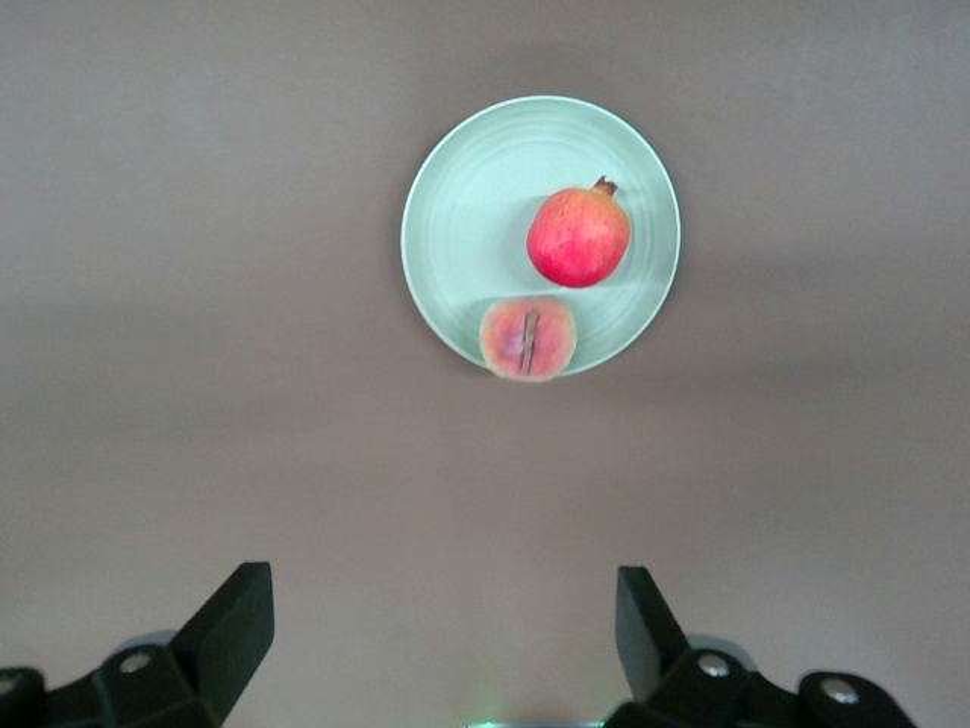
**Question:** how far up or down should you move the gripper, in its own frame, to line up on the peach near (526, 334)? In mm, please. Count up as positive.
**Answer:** 51

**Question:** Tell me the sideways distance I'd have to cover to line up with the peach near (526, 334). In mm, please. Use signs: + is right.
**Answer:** 42

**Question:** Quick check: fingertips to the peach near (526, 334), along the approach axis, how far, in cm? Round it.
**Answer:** 29

